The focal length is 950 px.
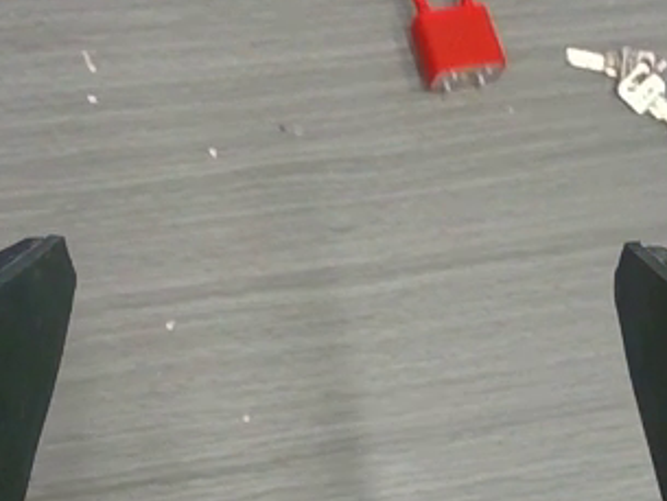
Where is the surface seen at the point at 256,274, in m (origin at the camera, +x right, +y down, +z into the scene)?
(-0.030, 0.009, 0.377)

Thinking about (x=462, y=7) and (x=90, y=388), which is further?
(x=462, y=7)

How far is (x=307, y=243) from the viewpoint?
38.2cm

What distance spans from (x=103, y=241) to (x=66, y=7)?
4.28 inches

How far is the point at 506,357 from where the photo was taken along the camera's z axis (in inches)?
14.73

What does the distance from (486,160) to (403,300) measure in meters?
0.071

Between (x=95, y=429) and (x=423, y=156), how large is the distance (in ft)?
0.550

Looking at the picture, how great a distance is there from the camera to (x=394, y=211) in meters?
0.389

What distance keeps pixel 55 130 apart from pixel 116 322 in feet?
0.280

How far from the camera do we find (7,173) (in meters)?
0.381

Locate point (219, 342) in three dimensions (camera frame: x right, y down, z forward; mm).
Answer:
(-43, 34, 368)

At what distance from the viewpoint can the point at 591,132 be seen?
0.405m

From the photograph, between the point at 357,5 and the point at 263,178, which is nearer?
the point at 263,178

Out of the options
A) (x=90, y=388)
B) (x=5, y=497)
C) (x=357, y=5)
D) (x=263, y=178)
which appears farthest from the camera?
(x=357, y=5)

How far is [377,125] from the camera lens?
399 mm

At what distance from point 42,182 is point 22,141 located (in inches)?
0.81

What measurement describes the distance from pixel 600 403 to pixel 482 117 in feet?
0.417

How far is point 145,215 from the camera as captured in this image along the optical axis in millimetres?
380

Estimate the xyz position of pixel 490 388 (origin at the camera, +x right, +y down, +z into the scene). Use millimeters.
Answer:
(61, 52, 370)

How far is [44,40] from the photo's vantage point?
1.310 ft

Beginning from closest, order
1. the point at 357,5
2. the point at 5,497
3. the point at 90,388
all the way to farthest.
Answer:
1. the point at 5,497
2. the point at 90,388
3. the point at 357,5

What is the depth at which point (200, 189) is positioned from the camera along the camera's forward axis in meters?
0.385

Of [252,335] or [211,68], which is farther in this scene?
[211,68]
